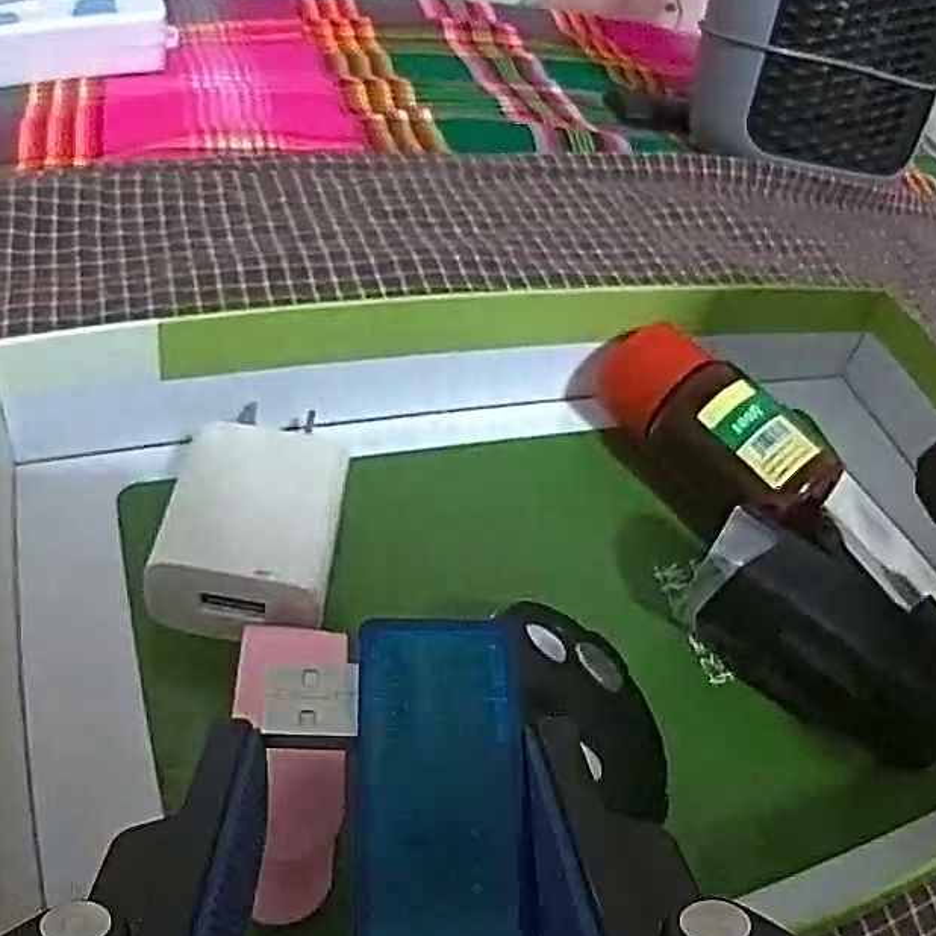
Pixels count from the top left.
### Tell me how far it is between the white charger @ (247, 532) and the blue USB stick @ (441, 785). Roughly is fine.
3 inches.

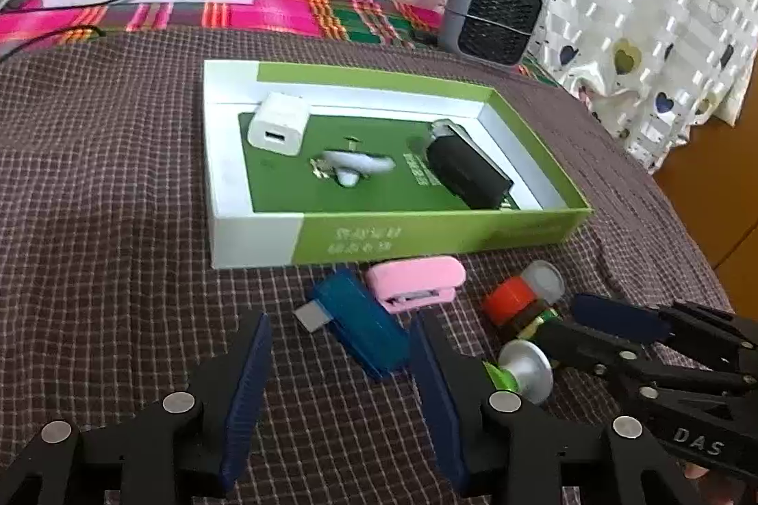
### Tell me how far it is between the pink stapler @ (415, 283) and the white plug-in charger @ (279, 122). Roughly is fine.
5 inches.

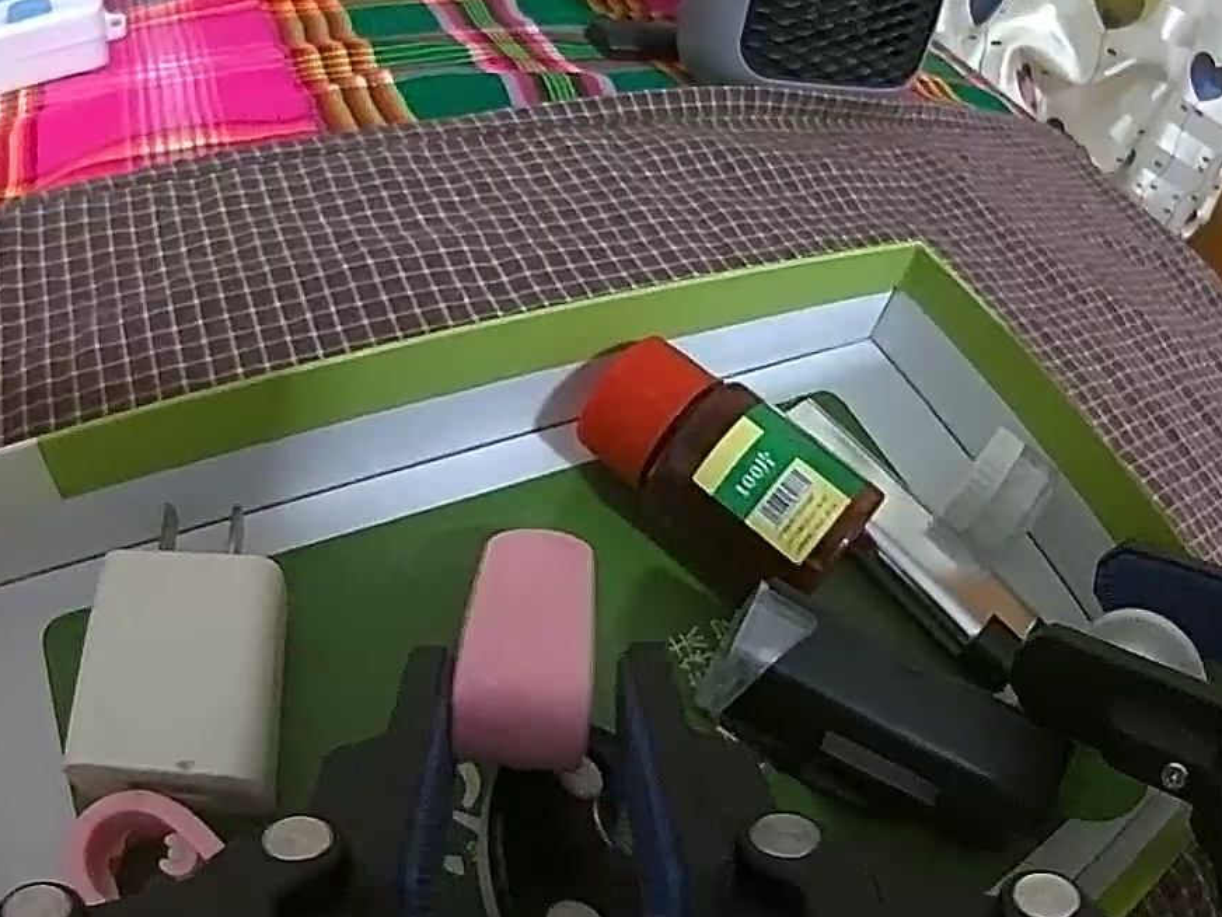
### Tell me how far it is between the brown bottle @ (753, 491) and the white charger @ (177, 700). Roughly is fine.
4 inches.

